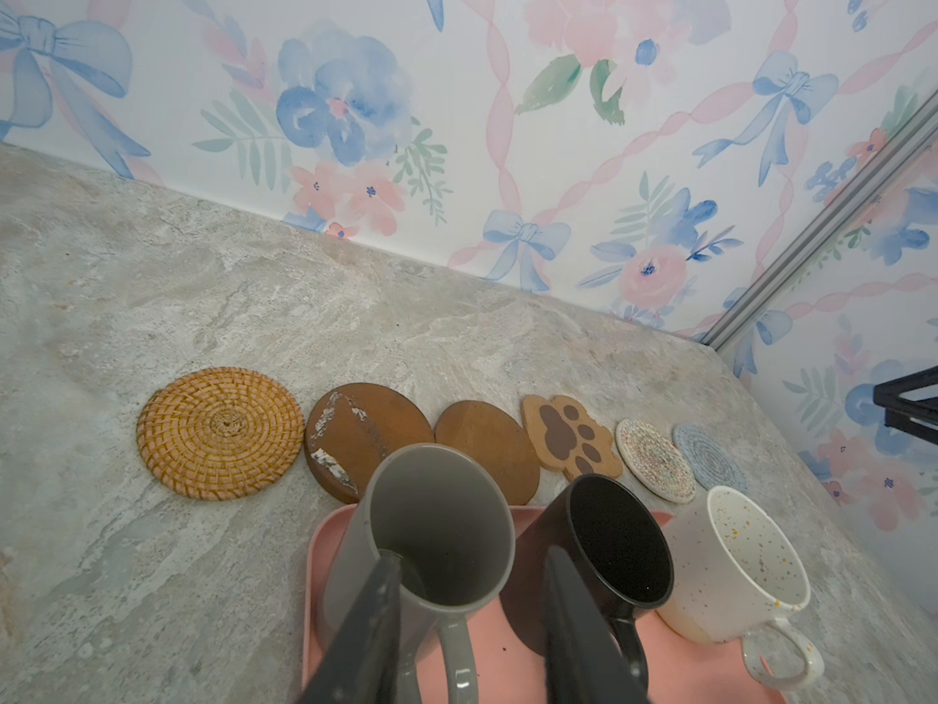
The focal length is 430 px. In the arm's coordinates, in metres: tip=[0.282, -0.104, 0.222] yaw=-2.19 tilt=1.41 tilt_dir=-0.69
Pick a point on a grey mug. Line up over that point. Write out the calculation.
Grey mug: at (433, 518)
Spot straight below the gripper: below the image
Offset right in the image: about 0.047 m
Offset up in the image: about 0.107 m
Image right, in the arm's axes = (cos(yaw), sin(yaw)) = (cos(-2.19), sin(-2.19)) = (-0.580, -0.814)
Image up, in the arm's axes = (-sin(yaw), cos(yaw)) = (0.814, -0.580)
Move = offset right * image right + offset up * image up = 0.047 * (-0.580, -0.814) + 0.107 * (0.814, -0.580) = (0.060, -0.100) m
Goal = tip + move = (0.282, -0.104) + (0.060, -0.100) = (0.342, -0.204) m
Distance to move = sqrt(0.060^2 + (-0.100)^2) = 0.117 m
Already lined up (within 0.02 m)? 0.117 >= 0.02, so no
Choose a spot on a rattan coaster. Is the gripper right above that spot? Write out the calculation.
Rattan coaster: at (220, 427)
Spot straight below the gripper: below the image
Offset right in the image: about -0.100 m
Offset up in the image: about 0.171 m
Image right, in the arm's axes = (cos(yaw), sin(yaw)) = (cos(-2.19), sin(-2.19)) = (-0.580, -0.814)
Image up, in the arm's axes = (-sin(yaw), cos(yaw)) = (0.814, -0.580)
Move = offset right * image right + offset up * image up = -0.100 * (-0.580, -0.814) + 0.171 * (0.814, -0.580) = (0.197, -0.018) m
Goal = tip + move = (0.282, -0.104) + (0.197, -0.018) = (0.479, -0.122) m
Distance to move = sqrt(0.197^2 + (-0.018)^2) = 0.198 m
Lined up (within 0.02 m)? 0.198 >= 0.02, so no
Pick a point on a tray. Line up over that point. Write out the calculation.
Tray: at (694, 673)
Spot straight below the gripper: below the image
Offset right in the image: about 0.300 m
Offset up in the image: about 0.077 m
Image right, in the arm's axes = (cos(yaw), sin(yaw)) = (cos(-2.19), sin(-2.19)) = (-0.580, -0.814)
Image up, in the arm's axes = (-sin(yaw), cos(yaw)) = (0.814, -0.580)
Move = offset right * image right + offset up * image up = 0.300 * (-0.580, -0.814) + 0.077 * (0.814, -0.580) = (-0.111, -0.289) m
Goal = tip + move = (0.282, -0.104) + (-0.111, -0.289) = (0.171, -0.393) m
Distance to move = sqrt((-0.111)^2 + (-0.289)^2) = 0.310 m
Already lined up (within 0.02 m)? 0.310 >= 0.02, so no
